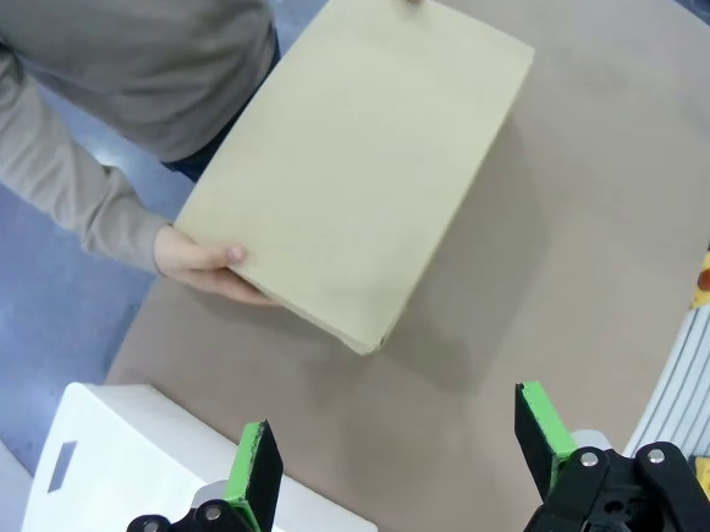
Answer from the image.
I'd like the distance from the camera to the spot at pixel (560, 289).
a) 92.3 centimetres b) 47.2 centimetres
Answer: b
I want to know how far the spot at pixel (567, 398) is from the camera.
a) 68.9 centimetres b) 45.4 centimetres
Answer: b
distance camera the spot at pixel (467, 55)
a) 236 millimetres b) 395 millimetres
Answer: b
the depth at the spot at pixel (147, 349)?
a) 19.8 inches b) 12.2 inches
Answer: a
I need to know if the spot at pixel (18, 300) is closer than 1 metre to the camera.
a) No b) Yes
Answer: a
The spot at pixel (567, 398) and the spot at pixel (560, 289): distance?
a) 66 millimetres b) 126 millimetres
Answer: b
